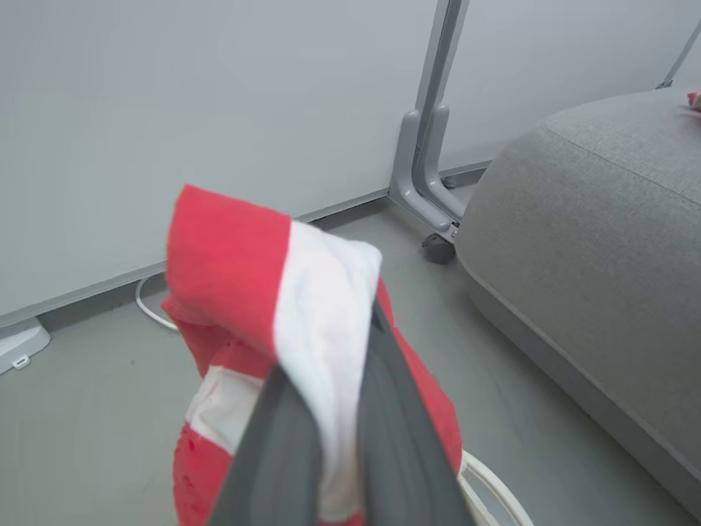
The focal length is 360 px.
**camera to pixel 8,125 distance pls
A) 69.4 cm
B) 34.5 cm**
B

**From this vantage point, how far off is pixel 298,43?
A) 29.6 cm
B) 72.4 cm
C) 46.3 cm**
C

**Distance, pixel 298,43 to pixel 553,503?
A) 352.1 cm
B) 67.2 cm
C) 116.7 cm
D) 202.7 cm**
B

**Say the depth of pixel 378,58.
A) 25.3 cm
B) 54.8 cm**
B

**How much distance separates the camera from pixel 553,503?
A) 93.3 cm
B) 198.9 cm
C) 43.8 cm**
C

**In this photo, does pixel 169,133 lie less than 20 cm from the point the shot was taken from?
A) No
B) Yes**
A

